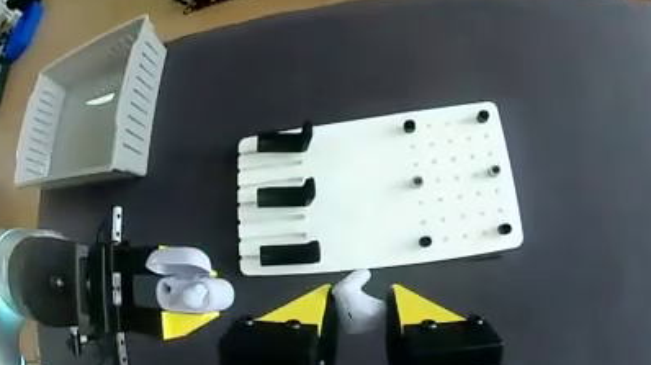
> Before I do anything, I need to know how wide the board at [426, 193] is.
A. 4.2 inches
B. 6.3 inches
B
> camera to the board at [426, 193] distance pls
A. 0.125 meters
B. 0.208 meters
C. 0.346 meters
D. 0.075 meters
C
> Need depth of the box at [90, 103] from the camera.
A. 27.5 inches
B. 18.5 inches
B
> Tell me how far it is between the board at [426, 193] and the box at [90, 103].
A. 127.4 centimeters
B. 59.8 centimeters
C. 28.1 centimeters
B
